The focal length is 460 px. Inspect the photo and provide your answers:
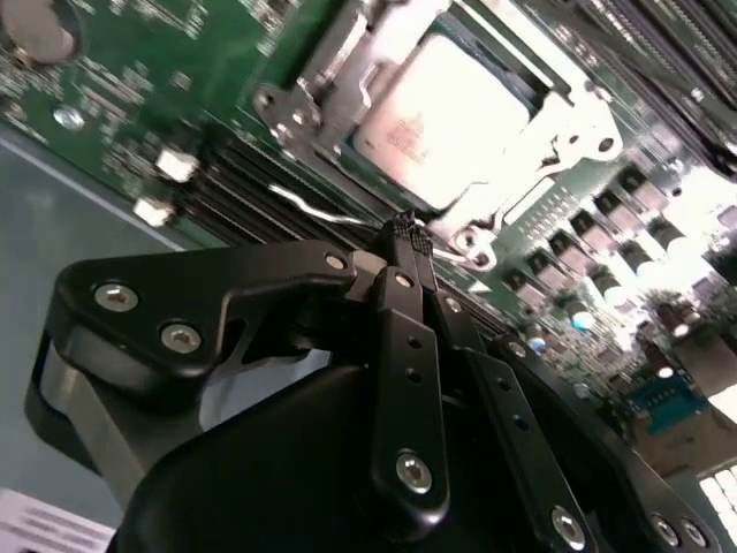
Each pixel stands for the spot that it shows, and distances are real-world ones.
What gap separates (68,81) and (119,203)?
0.138 feet

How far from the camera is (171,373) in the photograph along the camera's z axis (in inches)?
2.60

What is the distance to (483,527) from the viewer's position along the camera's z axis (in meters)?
0.067

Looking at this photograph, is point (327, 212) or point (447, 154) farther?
point (327, 212)

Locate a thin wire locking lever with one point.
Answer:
(329, 217)

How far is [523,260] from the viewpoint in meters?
0.171

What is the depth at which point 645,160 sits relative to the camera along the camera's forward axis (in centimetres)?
14.8

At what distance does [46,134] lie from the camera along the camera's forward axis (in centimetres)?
15.8

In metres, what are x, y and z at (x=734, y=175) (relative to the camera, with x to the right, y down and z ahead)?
(0.112, -0.030, 0.138)

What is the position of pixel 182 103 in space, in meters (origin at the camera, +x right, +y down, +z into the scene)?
(-0.061, -0.056, 0.148)

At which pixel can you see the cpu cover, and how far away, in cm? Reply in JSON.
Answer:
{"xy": [541, 151], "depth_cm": 14.3}

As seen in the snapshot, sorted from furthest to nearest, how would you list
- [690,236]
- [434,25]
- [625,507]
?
1. [690,236]
2. [434,25]
3. [625,507]

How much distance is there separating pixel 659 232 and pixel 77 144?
20.8 centimetres

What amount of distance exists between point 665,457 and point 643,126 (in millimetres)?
138

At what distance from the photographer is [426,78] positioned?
0.434 feet

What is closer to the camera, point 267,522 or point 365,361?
point 267,522

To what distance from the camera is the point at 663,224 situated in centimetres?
15.9

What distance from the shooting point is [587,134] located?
140 mm

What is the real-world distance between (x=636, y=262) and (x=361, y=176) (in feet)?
0.338
